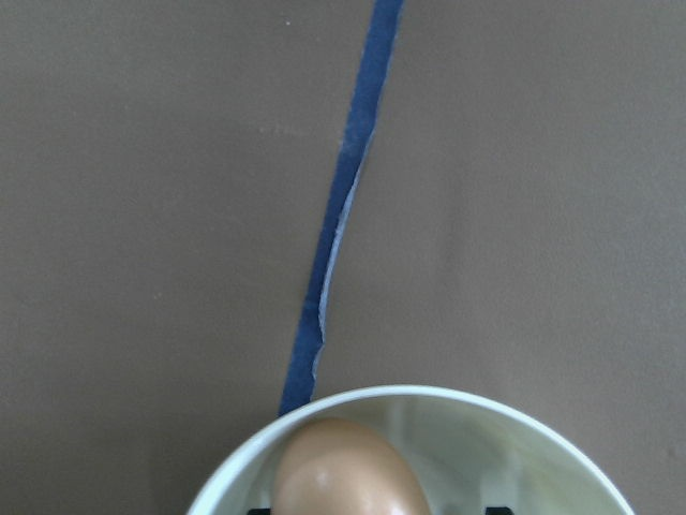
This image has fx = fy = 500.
**Question:** distance camera the surface at (682, 480)
(1) 7.4cm
(2) 15.9cm
(3) 10.8cm
**Answer:** (2)

**Question:** What's the length of the vector from the surface at (325, 352) to the egg located at (349, 472)?
(1) 4.5cm
(2) 9.7cm
**Answer:** (1)

**Question:** Of the two, the egg located at (349, 472) and the surface at (582, 381), which one is farther back?
(1) the surface at (582, 381)
(2) the egg located at (349, 472)
**Answer:** (1)

**Question:** Checking: how far is the surface at (325, 352) from my camera right now?
(1) 8.9cm
(2) 32.1cm
(3) 16.9cm
(4) 4.7cm
**Answer:** (3)

**Question:** what is distance of the surface at (525, 26) to the camera
(1) 10.6cm
(2) 6.7cm
(3) 16.8cm
(4) 26.6cm
**Answer:** (3)

